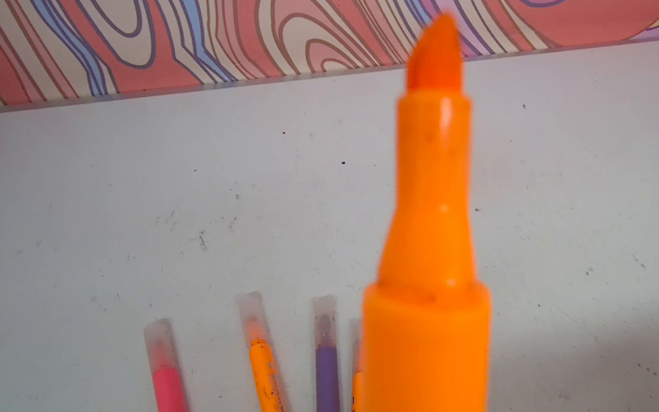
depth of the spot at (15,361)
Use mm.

Around 331 millimetres

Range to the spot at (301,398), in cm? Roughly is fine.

Around 27 centimetres

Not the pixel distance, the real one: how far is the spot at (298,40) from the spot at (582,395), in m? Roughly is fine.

Around 0.46 metres

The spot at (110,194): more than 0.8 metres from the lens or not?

No

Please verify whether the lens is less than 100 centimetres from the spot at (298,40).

Yes

